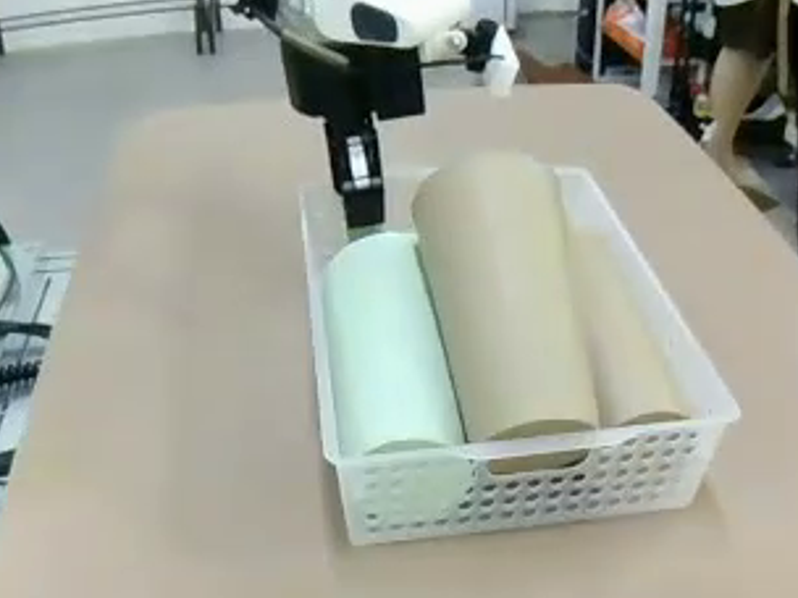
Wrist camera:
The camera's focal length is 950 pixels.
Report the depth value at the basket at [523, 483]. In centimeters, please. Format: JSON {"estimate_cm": 47.4}
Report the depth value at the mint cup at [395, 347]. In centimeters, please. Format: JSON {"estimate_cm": 49.6}
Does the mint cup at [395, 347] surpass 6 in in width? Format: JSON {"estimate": false}
